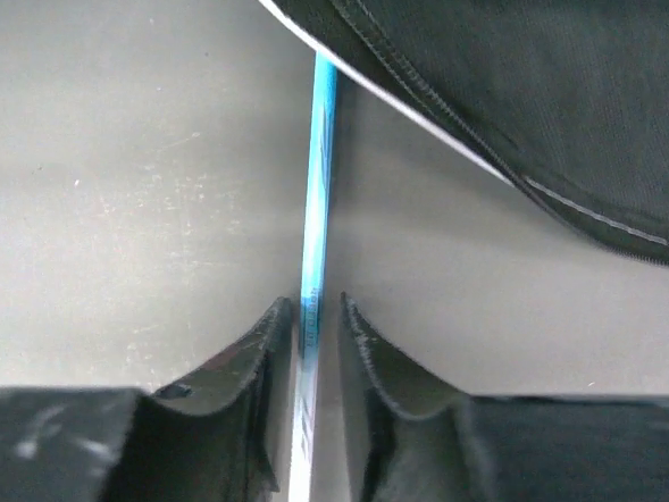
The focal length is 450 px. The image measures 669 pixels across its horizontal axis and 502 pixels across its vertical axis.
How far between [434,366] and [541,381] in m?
0.045

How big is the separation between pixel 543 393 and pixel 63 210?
183 mm

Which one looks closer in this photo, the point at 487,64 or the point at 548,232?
the point at 487,64

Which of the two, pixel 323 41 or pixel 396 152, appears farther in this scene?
pixel 396 152

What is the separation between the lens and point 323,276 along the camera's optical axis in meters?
0.152

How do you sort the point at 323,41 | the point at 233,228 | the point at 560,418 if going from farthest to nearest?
the point at 233,228 > the point at 323,41 > the point at 560,418

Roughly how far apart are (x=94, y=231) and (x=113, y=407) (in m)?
0.122

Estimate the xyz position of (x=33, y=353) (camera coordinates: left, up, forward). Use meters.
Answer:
(0.097, -0.033, 0.140)

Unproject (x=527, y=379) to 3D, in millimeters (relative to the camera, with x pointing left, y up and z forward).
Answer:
(-74, -49, 171)

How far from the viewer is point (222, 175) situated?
144 millimetres

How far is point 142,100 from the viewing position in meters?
0.137

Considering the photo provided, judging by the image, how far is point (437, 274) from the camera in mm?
160

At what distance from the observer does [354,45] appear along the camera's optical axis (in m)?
0.125

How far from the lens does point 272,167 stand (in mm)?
146

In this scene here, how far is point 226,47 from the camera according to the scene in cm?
13.9

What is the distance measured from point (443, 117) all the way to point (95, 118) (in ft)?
0.348

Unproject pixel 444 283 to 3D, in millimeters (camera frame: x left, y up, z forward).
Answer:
(-40, -12, 161)

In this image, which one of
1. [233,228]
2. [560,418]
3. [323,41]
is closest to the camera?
[560,418]

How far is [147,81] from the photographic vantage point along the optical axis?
0.447ft

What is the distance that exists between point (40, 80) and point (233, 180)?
0.064m

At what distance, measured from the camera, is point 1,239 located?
13.5 centimetres

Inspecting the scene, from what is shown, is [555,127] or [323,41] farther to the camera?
[555,127]

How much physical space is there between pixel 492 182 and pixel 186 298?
4.47 inches
